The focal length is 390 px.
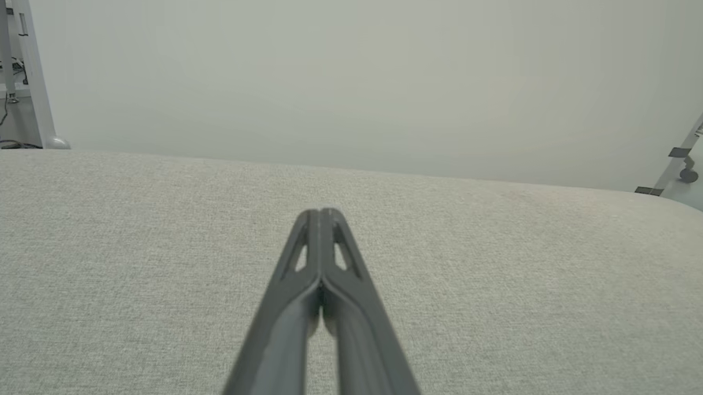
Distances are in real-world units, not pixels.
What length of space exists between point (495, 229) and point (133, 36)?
0.594 m

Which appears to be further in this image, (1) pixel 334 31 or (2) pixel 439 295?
(1) pixel 334 31

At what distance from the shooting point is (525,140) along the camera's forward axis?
2.462 feet

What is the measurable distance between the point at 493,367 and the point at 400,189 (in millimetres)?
237

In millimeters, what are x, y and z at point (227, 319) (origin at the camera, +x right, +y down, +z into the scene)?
(-83, 82, 252)

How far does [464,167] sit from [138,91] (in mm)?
611

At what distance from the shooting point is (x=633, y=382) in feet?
0.927

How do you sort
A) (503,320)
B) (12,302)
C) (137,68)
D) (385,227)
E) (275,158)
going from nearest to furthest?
(12,302) → (503,320) → (385,227) → (137,68) → (275,158)

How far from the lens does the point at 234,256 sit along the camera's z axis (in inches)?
11.85

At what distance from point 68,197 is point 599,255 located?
1.718ft

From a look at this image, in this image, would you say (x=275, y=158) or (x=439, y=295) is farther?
(x=275, y=158)

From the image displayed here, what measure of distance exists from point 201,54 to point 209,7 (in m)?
0.074

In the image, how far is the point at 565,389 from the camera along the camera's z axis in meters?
0.265

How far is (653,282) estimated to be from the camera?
0.394m

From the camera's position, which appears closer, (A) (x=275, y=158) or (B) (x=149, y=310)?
(B) (x=149, y=310)

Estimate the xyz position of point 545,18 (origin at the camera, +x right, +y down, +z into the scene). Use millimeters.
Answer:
(303, -283, 632)

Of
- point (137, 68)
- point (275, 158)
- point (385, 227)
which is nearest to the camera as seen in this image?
point (385, 227)

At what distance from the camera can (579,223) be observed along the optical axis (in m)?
0.474

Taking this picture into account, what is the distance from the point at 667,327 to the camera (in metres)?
0.340

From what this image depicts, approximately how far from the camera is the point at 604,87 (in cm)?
70.8

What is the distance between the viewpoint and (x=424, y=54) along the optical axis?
2.103 feet

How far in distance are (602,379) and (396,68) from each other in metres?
0.513

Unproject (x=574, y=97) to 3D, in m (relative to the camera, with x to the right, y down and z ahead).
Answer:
(0.389, -0.176, 0.713)
